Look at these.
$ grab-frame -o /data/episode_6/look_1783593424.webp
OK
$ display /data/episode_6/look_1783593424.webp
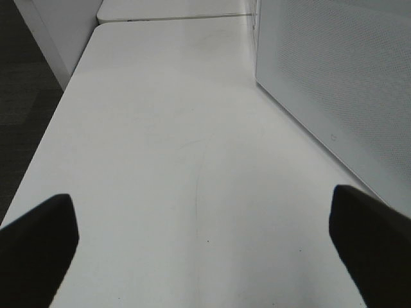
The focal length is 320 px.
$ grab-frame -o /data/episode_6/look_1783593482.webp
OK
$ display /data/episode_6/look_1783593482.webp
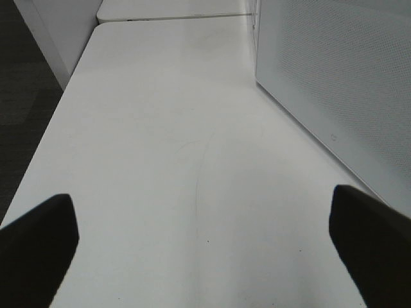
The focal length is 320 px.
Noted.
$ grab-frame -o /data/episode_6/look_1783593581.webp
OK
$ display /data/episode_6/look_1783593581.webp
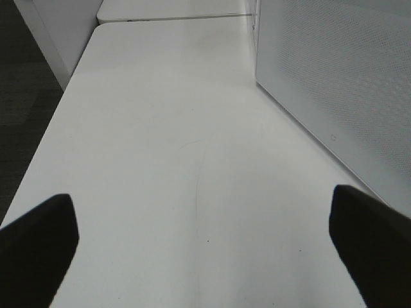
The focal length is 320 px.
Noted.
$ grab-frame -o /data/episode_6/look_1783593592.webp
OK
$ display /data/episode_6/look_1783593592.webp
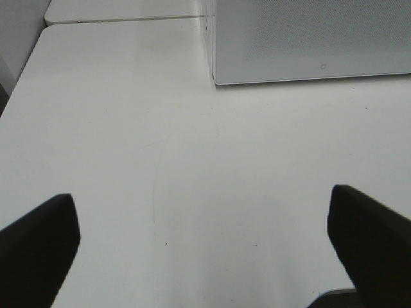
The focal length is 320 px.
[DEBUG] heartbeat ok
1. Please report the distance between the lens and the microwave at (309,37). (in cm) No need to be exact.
48 centimetres
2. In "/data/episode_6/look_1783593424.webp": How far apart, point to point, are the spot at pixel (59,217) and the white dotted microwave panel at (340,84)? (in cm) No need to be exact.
35 centimetres
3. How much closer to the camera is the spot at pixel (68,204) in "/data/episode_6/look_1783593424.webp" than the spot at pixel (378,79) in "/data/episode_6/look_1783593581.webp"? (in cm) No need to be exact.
21 centimetres
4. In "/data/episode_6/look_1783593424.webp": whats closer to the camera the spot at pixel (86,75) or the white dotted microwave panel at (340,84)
the white dotted microwave panel at (340,84)
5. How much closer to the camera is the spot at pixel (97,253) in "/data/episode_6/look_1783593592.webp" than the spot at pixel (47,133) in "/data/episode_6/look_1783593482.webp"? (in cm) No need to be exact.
15 centimetres
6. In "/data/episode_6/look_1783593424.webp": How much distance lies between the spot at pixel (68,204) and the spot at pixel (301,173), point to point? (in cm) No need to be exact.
36 centimetres
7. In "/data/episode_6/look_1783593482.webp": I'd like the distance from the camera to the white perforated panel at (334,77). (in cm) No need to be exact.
38 centimetres
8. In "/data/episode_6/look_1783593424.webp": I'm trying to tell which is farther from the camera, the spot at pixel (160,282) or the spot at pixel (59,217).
the spot at pixel (160,282)
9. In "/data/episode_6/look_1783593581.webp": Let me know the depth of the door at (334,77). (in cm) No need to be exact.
38 centimetres
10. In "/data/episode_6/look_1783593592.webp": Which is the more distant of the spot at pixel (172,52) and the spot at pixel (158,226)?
the spot at pixel (172,52)
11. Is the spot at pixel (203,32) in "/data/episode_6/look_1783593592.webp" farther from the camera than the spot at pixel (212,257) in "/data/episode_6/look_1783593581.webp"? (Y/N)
Y
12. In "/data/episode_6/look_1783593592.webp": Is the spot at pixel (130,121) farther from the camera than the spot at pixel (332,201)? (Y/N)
Y
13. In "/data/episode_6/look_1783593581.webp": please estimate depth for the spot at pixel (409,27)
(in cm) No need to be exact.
27 centimetres
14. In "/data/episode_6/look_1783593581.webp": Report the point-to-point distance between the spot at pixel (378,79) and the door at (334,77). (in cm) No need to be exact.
6 centimetres
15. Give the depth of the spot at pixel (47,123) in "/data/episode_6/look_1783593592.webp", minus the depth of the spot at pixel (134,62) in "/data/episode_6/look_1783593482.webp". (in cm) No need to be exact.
-12 centimetres
